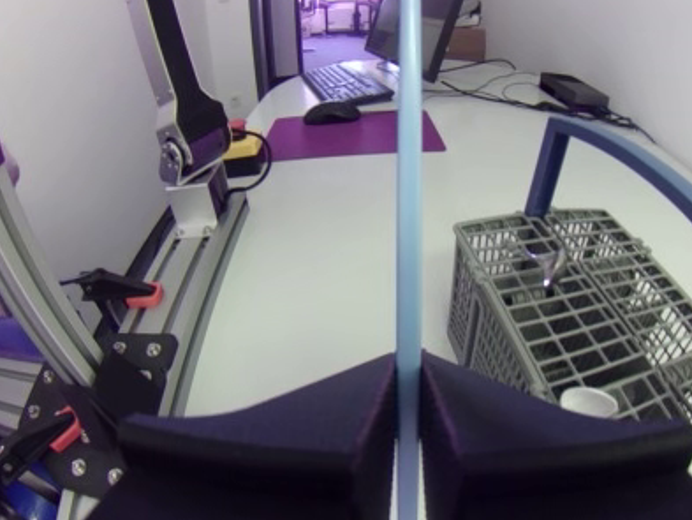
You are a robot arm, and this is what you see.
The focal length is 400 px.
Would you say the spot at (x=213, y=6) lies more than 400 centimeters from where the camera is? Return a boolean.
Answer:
false
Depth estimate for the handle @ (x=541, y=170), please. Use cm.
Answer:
26.4 centimeters
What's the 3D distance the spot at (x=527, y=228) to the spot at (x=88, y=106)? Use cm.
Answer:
179.9 centimeters
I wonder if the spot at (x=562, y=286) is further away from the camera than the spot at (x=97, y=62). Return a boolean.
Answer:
false
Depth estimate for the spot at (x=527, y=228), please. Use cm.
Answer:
28.3 centimeters
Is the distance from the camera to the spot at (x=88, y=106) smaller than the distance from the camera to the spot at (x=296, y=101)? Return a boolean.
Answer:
false
